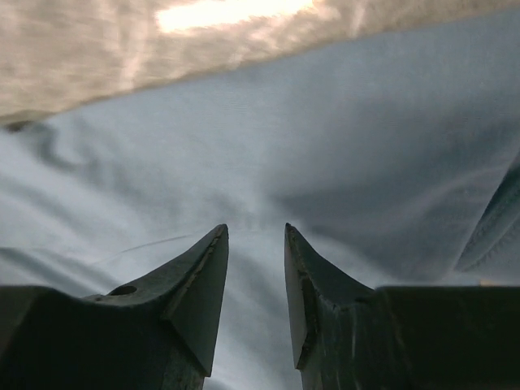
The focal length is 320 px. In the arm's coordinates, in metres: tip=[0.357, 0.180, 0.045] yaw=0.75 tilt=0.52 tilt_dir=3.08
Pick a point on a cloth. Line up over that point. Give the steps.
Cloth: at (378, 142)
Spot straight below the gripper: (274, 205)
Gap right in the image ≈ 0.047 m
Gap up in the image ≈ 0.041 m
Image right, in the arm's axes = (cos(yaw), sin(yaw)) = (cos(0.75), sin(0.75)) = (0.732, 0.682)
Image up, in the arm's axes = (-sin(yaw), cos(yaw)) = (-0.682, 0.732)
Move = gap right × image right + gap up × image up = 0.047 × (0.732, 0.682) + 0.041 × (-0.682, 0.732) = (0.006, 0.062) m
Target = tip + move = (0.357, 0.180) + (0.006, 0.062) = (0.363, 0.242) m
Distance to move = √(0.006² + 0.062²) = 0.062 m
Lined up already (within 0.02 m)? 0.062 ≥ 0.02, so no
